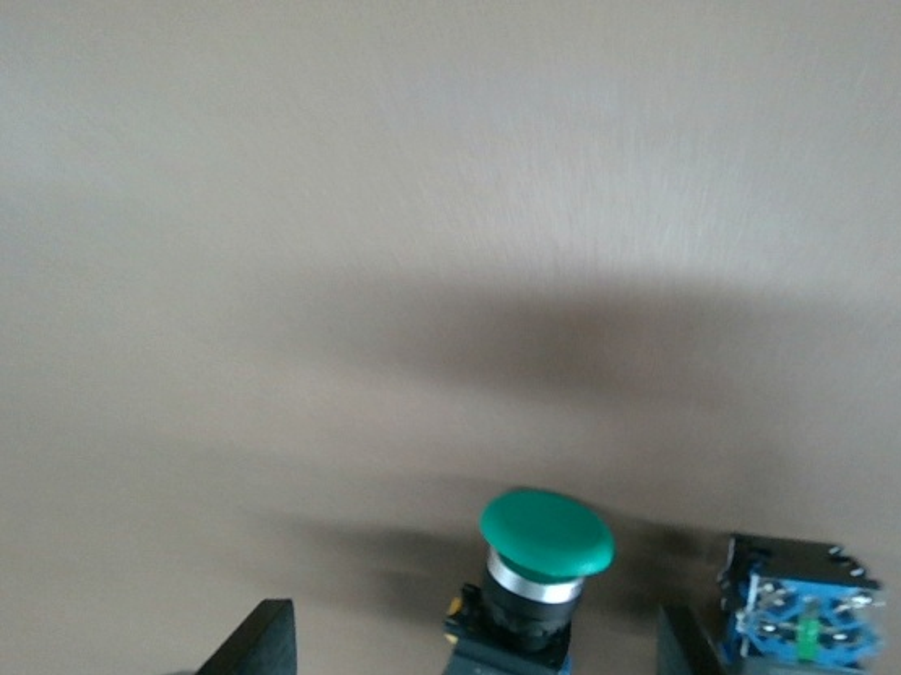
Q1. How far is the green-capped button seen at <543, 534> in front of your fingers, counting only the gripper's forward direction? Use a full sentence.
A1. Measured along the approach axis, the fingertips are short of the green-capped button seen at <543, 534> by 1.2 centimeters.

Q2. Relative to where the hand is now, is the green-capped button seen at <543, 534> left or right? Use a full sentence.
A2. Compared with the jaws, the green-capped button seen at <543, 534> is off to the right.

